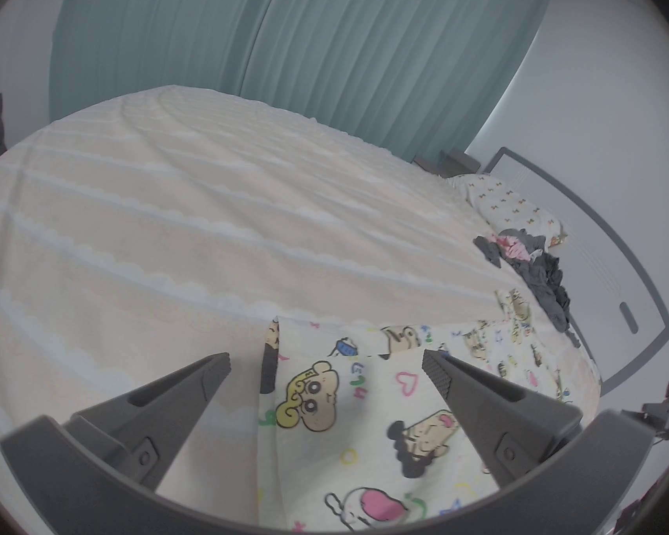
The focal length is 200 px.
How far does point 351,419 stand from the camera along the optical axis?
0.120 metres

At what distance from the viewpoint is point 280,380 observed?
4.75 inches

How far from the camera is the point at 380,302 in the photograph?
0.207 metres

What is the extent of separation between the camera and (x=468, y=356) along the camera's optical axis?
20.2cm

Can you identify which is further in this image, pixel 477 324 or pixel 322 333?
pixel 477 324

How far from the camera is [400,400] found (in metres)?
0.142

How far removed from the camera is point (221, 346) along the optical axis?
119 millimetres

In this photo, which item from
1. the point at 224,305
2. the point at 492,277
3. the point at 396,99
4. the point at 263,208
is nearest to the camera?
the point at 224,305

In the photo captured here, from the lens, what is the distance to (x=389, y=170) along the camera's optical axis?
0.650m

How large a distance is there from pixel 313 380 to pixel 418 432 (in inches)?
3.71

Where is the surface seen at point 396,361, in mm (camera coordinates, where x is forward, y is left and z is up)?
(166, -54, -82)

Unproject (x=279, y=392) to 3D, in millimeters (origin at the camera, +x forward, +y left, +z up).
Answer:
(115, 34, -79)

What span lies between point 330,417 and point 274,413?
3.7cm

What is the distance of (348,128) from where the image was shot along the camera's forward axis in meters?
1.143

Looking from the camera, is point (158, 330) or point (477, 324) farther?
point (477, 324)

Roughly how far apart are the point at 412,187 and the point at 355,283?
520 millimetres

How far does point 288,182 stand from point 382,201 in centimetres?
20.4

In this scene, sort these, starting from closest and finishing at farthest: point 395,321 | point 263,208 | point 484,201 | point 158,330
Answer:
1. point 158,330
2. point 395,321
3. point 263,208
4. point 484,201

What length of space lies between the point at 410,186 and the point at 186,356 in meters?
0.677

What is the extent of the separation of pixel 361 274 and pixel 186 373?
187mm

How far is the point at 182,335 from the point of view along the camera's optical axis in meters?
0.110

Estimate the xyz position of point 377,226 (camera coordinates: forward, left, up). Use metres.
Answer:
(0.318, -0.069, 0.064)

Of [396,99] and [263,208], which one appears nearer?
[263,208]
